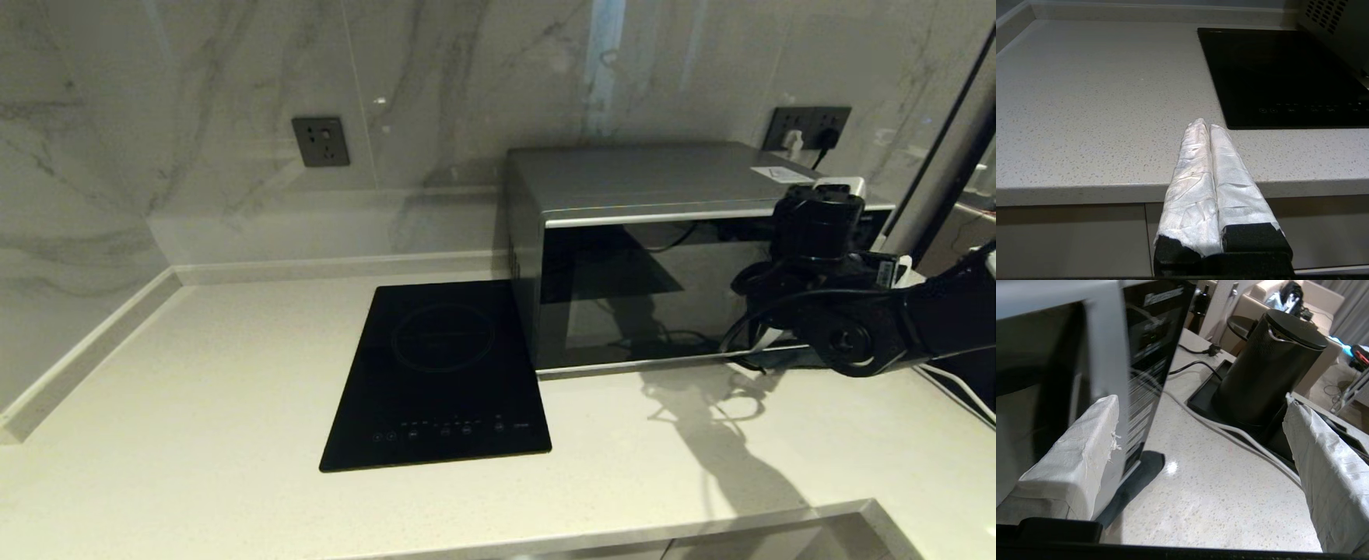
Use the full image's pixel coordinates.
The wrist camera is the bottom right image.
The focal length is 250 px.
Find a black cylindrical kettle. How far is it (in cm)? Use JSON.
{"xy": [1269, 366], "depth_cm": 42.4}
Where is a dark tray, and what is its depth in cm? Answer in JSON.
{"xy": [1207, 397], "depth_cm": 53.7}
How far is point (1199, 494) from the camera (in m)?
0.36
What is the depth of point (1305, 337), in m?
0.39
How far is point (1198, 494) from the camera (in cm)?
36.2
